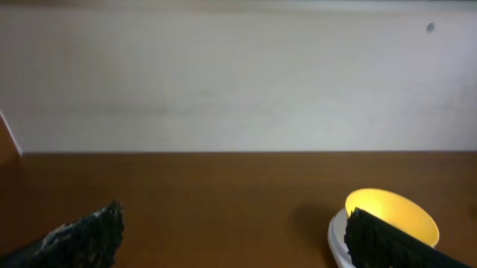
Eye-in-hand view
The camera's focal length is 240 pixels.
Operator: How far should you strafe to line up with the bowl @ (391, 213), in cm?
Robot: Right by 25.2 cm.
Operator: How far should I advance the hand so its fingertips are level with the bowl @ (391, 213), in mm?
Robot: 228 mm.
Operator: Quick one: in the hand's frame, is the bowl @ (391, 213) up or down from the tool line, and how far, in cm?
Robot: Down by 21.9 cm.
